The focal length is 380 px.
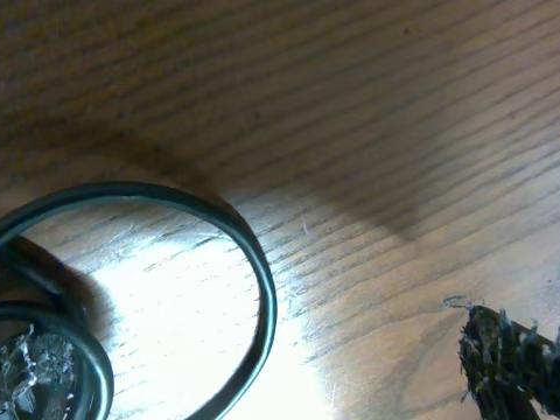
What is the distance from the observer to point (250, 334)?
0.114m

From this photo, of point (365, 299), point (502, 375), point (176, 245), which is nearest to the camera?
point (502, 375)

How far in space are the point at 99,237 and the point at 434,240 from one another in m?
0.100

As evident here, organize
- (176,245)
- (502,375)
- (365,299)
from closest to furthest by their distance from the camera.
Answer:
1. (502,375)
2. (176,245)
3. (365,299)

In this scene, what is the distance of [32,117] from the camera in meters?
0.076

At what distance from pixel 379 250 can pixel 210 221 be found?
54 millimetres

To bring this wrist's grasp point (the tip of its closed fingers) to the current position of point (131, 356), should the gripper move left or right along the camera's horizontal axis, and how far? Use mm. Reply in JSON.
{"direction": "left", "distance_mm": 38}

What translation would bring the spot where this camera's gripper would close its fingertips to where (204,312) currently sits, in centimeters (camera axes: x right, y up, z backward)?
(-1.7, 0.6, -1.1)

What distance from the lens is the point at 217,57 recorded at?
0.083 meters

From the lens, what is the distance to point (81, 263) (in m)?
0.090

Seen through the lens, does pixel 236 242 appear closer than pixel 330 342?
Yes

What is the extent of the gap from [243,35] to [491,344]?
0.280 ft

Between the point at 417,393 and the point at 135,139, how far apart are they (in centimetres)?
14.0

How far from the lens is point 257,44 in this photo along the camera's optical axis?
85 millimetres

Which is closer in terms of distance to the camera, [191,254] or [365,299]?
[191,254]

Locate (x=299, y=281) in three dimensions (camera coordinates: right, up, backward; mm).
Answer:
(6, -21, -113)

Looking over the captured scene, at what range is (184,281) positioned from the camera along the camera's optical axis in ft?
0.330

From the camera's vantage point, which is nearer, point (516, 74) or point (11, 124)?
point (11, 124)

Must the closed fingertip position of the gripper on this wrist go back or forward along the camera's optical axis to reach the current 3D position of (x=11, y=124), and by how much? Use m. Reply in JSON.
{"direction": "back", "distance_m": 0.020}

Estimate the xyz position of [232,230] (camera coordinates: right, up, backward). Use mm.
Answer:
(-12, -5, -98)

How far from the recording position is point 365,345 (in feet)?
0.430

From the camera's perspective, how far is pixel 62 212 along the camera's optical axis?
0.276 feet

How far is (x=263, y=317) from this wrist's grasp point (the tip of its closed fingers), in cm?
1.8

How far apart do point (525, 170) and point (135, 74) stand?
0.122 meters

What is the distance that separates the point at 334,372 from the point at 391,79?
0.096 meters

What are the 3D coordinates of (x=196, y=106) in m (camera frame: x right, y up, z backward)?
(-0.019, 0.024, -0.086)

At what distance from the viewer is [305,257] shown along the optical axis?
11.0 cm
